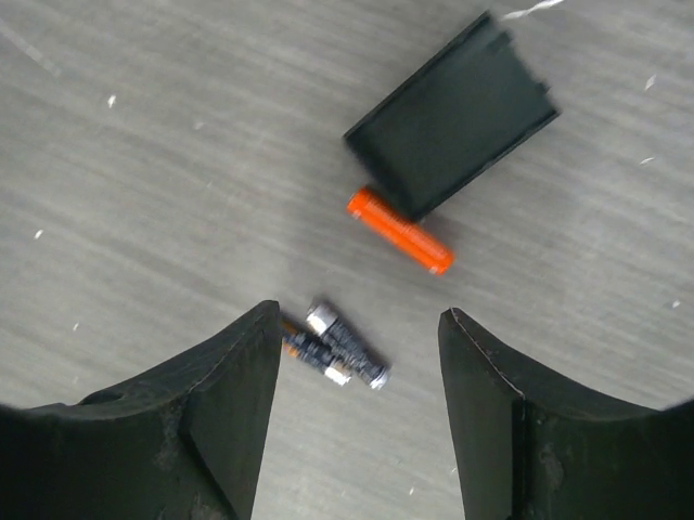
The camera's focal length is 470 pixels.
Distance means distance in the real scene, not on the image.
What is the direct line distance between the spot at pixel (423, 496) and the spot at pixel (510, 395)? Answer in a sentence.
A string stretched from the spot at pixel (423, 496) to the spot at pixel (510, 395) would measure 163 mm.
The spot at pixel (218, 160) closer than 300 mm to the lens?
yes
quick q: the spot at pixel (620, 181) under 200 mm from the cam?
yes
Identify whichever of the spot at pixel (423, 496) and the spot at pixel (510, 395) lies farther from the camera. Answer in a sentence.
Out of the spot at pixel (423, 496) and the spot at pixel (510, 395), the one further from the camera is the spot at pixel (423, 496).
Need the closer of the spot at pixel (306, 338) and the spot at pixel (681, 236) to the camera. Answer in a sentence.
Weighing the spot at pixel (306, 338) against the spot at pixel (681, 236) for camera distance, the nearer is the spot at pixel (681, 236).
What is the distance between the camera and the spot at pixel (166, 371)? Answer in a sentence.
The camera is separated from the spot at pixel (166, 371) by 91 mm.
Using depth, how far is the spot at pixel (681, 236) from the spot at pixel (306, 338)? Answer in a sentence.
The direct distance between the spot at pixel (681, 236) and the spot at pixel (306, 338) works out to 144 mm.
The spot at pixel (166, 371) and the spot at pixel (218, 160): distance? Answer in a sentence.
The direct distance between the spot at pixel (166, 371) and the spot at pixel (218, 160) works out to 112 mm.
